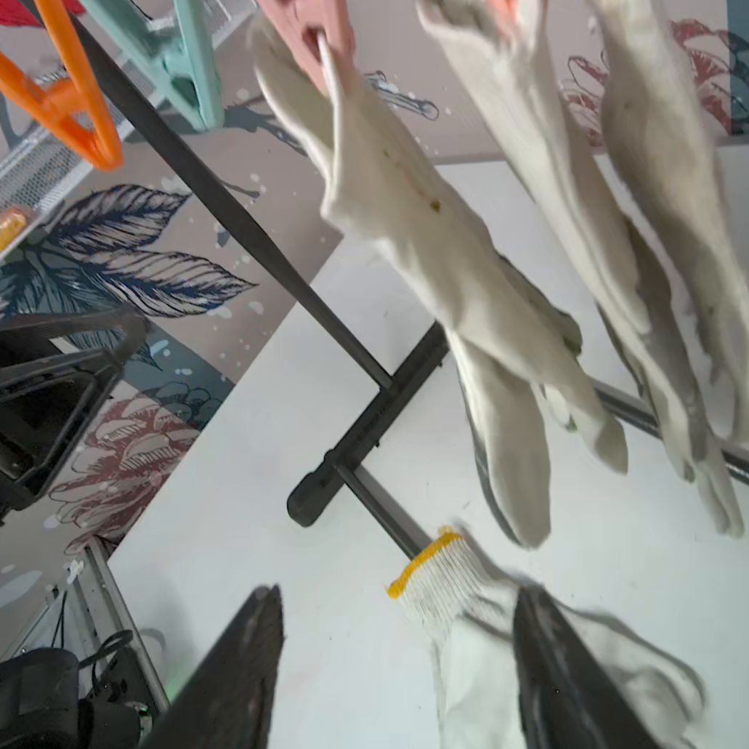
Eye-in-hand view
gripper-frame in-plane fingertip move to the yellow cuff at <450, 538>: Right 4 cm; down 23 cm.
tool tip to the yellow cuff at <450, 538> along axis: 22 cm.
